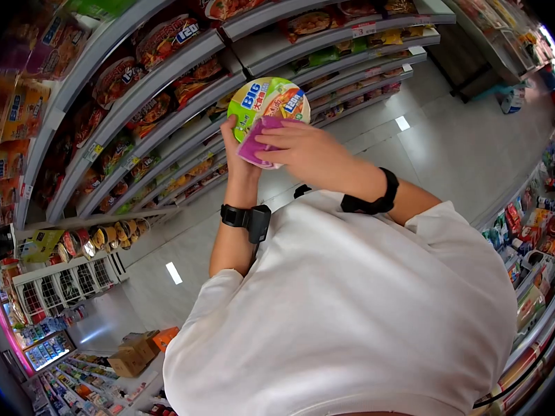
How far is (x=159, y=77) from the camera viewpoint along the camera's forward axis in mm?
330

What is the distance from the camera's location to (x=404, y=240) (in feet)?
0.75

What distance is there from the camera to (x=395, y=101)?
3.866 feet

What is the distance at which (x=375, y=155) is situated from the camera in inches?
50.94

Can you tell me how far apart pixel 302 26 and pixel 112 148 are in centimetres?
63.3

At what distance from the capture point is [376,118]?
48.54 inches

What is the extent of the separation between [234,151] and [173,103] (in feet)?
0.95

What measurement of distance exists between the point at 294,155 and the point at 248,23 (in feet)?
0.96

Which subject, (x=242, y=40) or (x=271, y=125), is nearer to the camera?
(x=271, y=125)

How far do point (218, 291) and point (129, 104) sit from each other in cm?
43.3

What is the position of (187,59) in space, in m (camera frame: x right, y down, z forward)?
(-0.179, -0.297, 0.320)

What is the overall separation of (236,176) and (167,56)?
28.3 cm

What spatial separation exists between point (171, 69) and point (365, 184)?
0.42m

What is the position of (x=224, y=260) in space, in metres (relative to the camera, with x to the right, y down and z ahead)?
(-0.102, 0.102, 0.394)

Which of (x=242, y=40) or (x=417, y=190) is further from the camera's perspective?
(x=242, y=40)

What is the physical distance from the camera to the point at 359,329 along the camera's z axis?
157 millimetres

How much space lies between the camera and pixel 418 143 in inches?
46.94

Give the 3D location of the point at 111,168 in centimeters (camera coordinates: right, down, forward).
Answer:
(-52.7, -12.8, 51.6)

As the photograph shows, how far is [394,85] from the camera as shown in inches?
38.18

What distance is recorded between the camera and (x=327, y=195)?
1.388ft

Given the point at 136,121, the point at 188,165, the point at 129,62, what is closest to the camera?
the point at 129,62

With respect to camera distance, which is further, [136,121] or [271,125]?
[136,121]

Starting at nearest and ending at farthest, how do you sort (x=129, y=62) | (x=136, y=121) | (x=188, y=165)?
(x=129, y=62) → (x=136, y=121) → (x=188, y=165)
